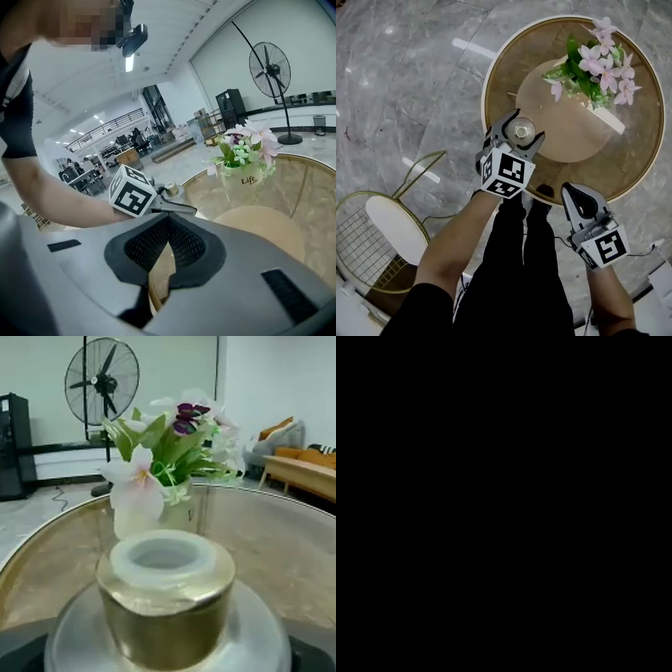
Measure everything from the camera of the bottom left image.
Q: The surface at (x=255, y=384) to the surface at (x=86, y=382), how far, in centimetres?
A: Estimated: 231.7 cm.
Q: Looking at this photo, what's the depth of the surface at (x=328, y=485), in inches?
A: It's roughly 39.1 in from the lens.
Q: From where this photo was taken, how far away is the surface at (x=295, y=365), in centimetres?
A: I'd estimate 221.5 cm.
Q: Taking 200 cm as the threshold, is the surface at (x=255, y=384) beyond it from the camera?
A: Yep
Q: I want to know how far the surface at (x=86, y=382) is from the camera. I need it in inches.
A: 59.9 in, roughly.
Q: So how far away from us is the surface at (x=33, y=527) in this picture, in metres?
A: 1.185 m or so.
